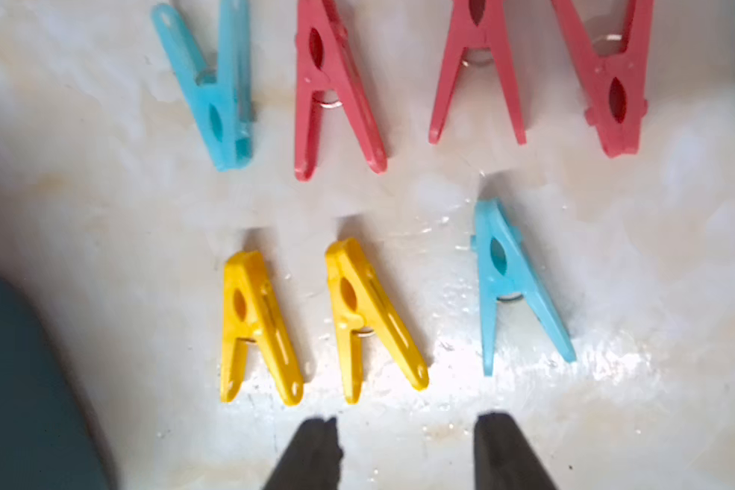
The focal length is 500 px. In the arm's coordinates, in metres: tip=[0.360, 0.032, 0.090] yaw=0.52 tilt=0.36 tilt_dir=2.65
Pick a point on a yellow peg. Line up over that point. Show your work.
Yellow peg: pixel (363, 310)
Where the gripper would land: (447, 286)
Error right in the picture ≈ -0.028 m
Error up in the picture ≈ -0.006 m
Picture right, in the arm's axes = (cos(yaw), sin(yaw)) = (cos(0.52), sin(0.52)) = (0.868, 0.497)
Picture up, in the arm's axes = (-sin(yaw), cos(yaw)) = (-0.497, 0.868)
Move = error right × picture right + error up × picture up = -0.028 × (0.868, 0.497) + (-0.006) × (-0.497, 0.868) = (-0.021, -0.019) m
Target = tip + move = (0.360, 0.032) + (-0.021, -0.019) = (0.339, 0.013) m
Distance to move = √((-0.021)² + (-0.019)²) = 0.028 m
Lined up before moving (within 0.02 m)? 0.028 ≥ 0.02, so no
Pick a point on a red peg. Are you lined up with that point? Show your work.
Red peg: pixel (612, 77)
Where the gripper would land: (447, 286)
Error right in the picture ≈ 0.046 m
Error up in the picture ≈ 0.067 m
Picture right, in the arm's axes = (cos(yaw), sin(yaw)) = (cos(0.52), sin(0.52)) = (0.868, 0.497)
Picture up, in the arm's axes = (-sin(yaw), cos(yaw)) = (-0.497, 0.868)
Move = error right × picture right + error up × picture up = 0.046 × (0.868, 0.497) + 0.067 × (-0.497, 0.868) = (0.007, 0.081) m
Target = tip + move = (0.360, 0.032) + (0.007, 0.081) = (0.367, 0.113) m
Distance to move = √(0.007² + 0.081²) = 0.081 m
Lined up (within 0.02 m)? 0.081 ≥ 0.02, so no
